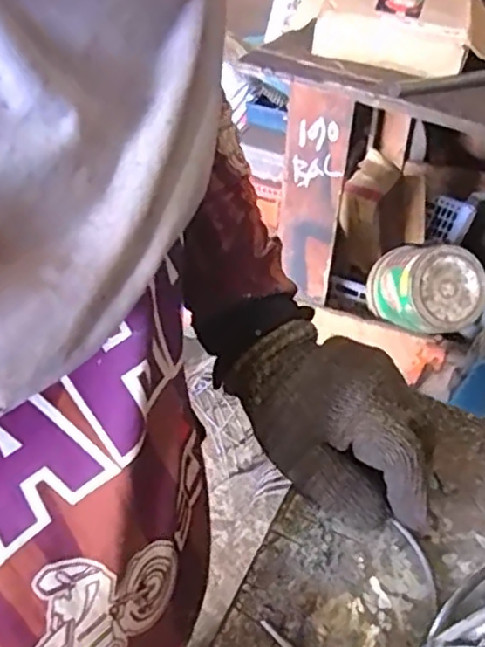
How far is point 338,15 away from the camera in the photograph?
3.751 feet

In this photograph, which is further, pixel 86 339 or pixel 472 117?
pixel 472 117

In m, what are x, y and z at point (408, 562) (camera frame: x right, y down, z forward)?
(0.099, 0.142, 0.389)

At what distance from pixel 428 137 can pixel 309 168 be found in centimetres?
91.6

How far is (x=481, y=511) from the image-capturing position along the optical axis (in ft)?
1.35

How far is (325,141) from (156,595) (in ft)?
3.29

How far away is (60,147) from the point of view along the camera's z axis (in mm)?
201

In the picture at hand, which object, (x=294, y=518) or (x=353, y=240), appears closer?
(x=294, y=518)

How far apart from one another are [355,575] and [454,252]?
103.5cm

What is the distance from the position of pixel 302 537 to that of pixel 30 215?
27.0 cm

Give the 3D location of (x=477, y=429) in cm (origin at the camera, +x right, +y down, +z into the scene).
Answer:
(16.4, 7.3, 45.3)

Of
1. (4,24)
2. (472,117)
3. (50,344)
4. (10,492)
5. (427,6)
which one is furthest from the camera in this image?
(427,6)

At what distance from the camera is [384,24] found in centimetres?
112.5

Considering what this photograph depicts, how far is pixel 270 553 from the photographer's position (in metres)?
0.39

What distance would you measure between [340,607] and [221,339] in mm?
172

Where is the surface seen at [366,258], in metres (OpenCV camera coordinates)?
(0.302, -0.159, 1.593)

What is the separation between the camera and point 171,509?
1.007ft

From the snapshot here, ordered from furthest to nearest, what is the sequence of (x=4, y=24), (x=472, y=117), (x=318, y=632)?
1. (x=472, y=117)
2. (x=318, y=632)
3. (x=4, y=24)

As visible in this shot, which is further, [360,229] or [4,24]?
[360,229]

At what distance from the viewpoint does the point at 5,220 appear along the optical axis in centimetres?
20.0

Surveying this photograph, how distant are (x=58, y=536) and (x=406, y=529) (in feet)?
0.71

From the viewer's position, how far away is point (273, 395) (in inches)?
16.19

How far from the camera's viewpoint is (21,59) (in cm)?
18.1
